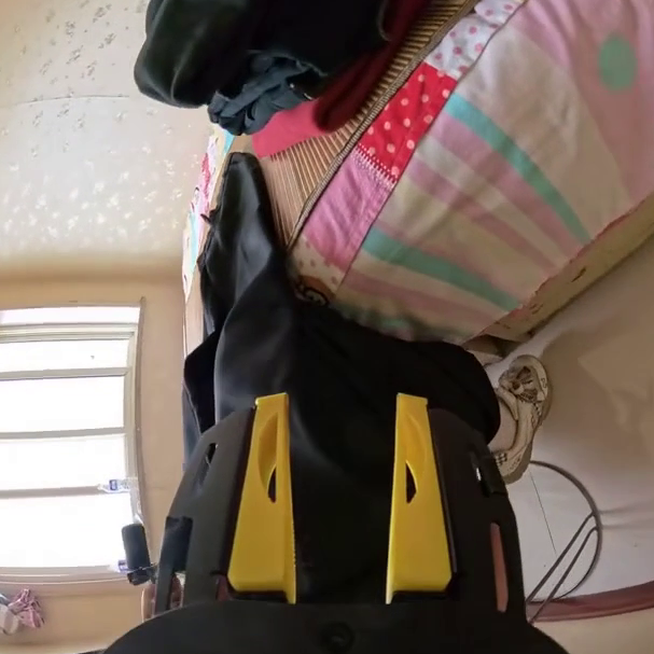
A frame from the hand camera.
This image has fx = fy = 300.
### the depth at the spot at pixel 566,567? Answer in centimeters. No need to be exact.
40 centimeters.

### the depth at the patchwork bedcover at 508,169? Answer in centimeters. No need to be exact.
23 centimeters.

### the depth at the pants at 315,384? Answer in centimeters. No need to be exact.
29 centimeters.

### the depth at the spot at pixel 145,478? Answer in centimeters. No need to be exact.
136 centimeters.

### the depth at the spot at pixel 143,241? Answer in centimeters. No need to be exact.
194 centimeters.

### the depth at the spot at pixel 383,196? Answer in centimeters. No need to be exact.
27 centimeters.

